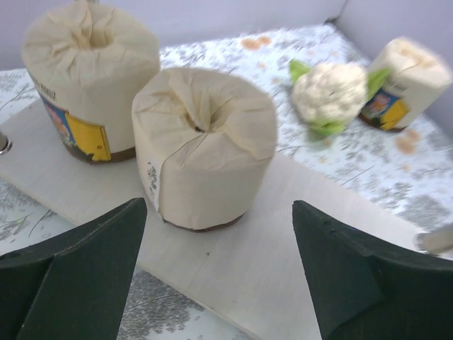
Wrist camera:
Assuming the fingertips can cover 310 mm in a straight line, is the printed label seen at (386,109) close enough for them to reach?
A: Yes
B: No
B

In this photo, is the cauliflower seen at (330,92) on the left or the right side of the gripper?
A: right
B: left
A

